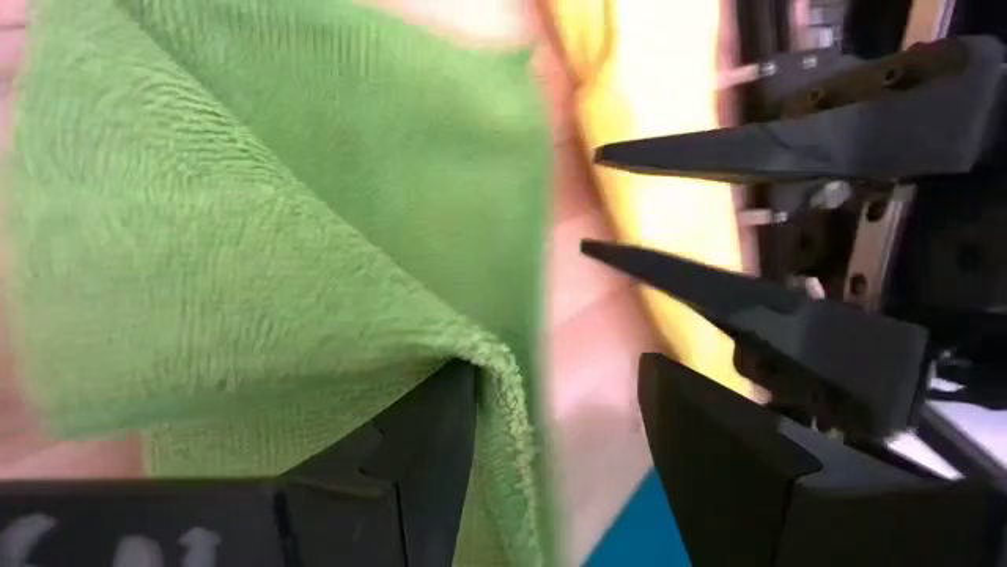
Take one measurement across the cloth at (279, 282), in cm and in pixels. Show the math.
Actual size: about 17.0 cm
Edges: (11, 282), (540, 282)
Apparent size = 540 - 11 = 529 px
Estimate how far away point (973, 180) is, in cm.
11.5
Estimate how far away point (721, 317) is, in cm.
12.2
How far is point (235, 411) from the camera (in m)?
0.114
